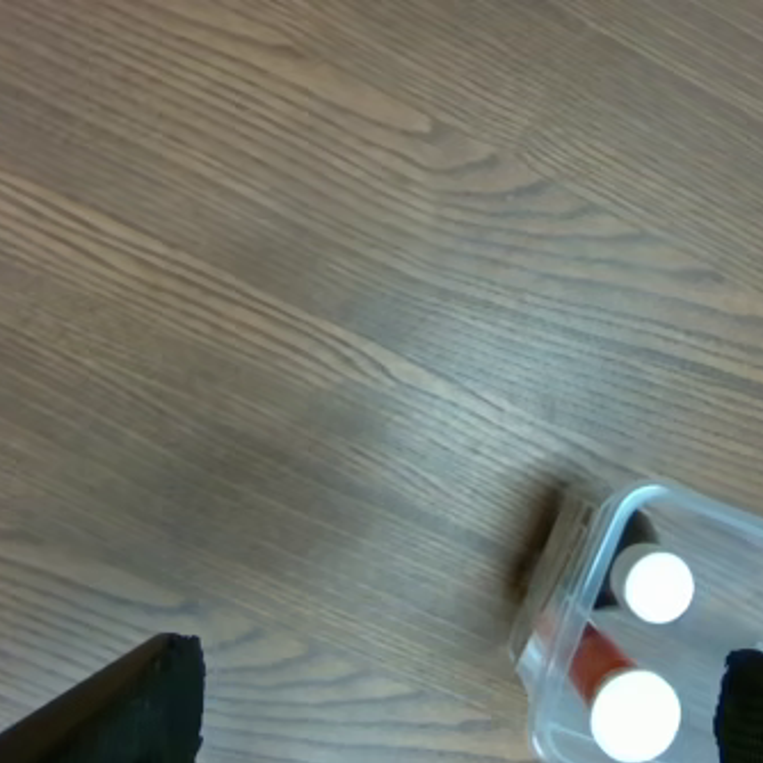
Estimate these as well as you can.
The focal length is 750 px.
Input: Would the white cap located at (x=633, y=704) have to move leftward in the picture to reach its centre?
Output: yes
Input: Is there more horizontal room between the white cap located at (x=633, y=704) and the right edge of the photo than between it and the left edge?
Output: no
